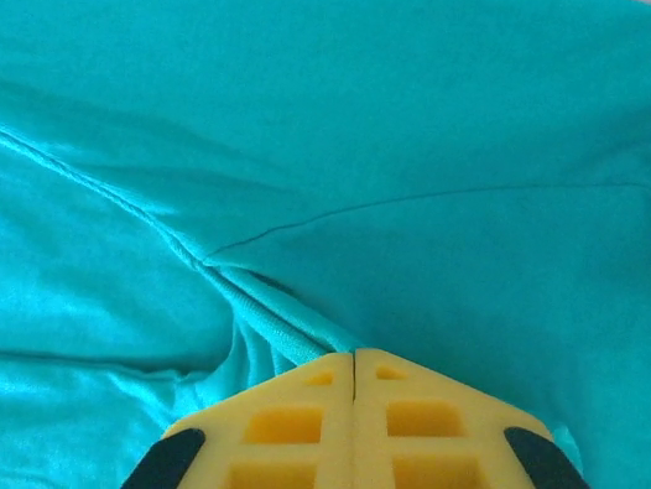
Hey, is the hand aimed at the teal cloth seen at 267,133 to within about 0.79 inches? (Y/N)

N

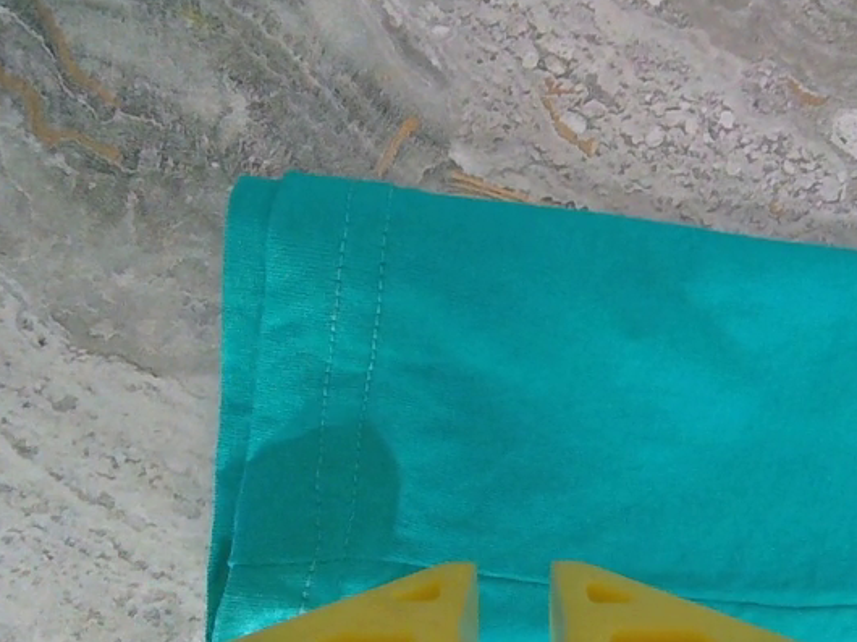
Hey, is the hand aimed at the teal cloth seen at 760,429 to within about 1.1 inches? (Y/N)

N

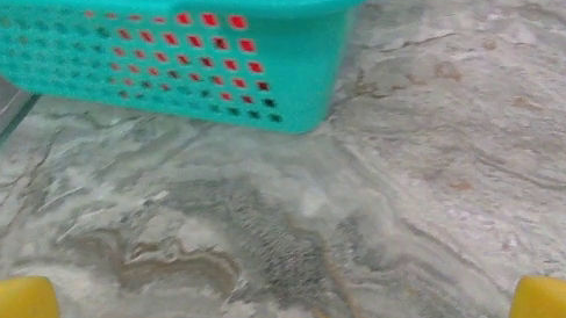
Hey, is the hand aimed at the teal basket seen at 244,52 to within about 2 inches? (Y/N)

Y

